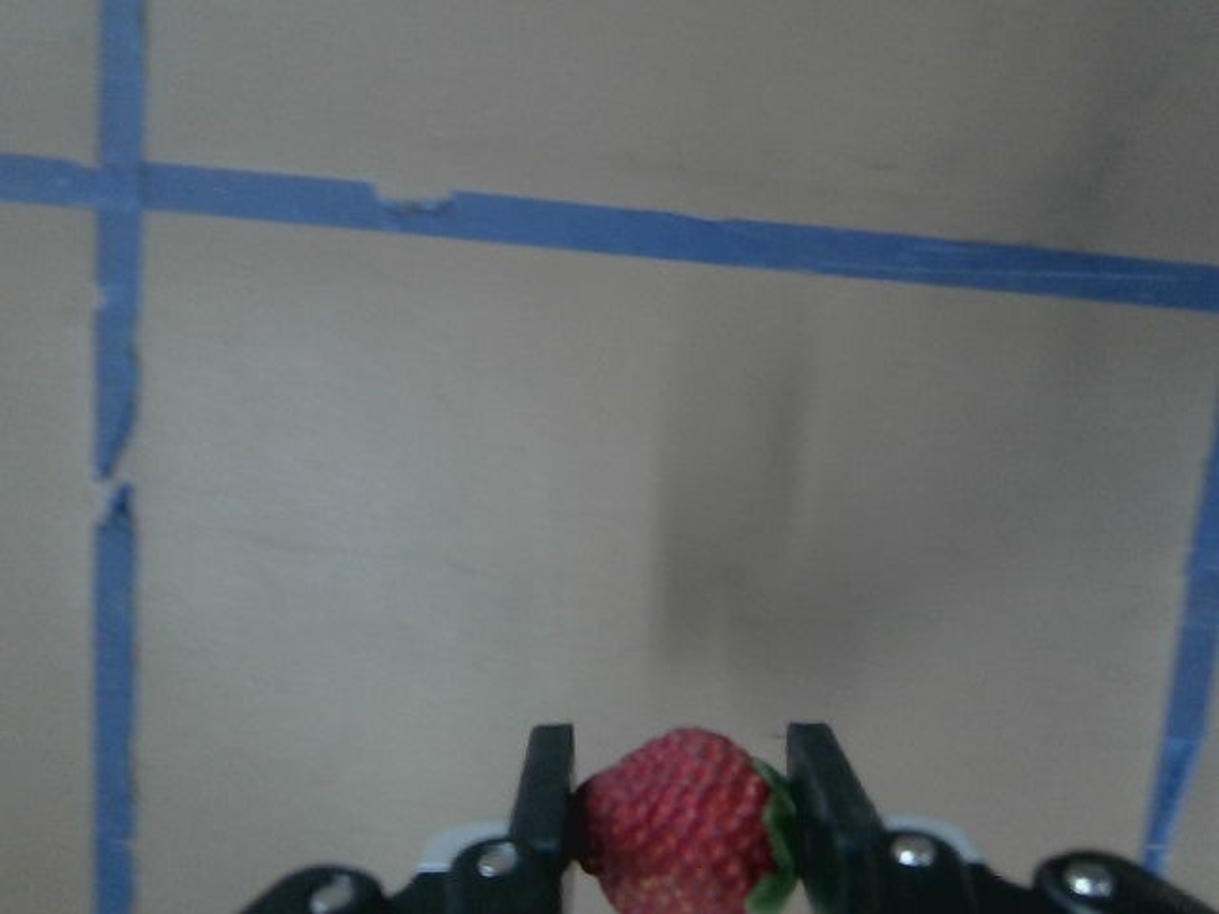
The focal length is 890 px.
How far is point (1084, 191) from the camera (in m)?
0.185
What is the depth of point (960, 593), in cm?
19.5
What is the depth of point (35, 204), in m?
0.186
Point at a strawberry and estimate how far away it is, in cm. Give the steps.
Position in the image: (682, 827)
Opposite edges: (574, 821), (793, 821)
Span in pixels = 793 − 574 = 219 px
True span ≈ 3.3 cm
Depth = focal length × true span / span in pixels = 890 × 3.3 / 219 = 13.4 cm
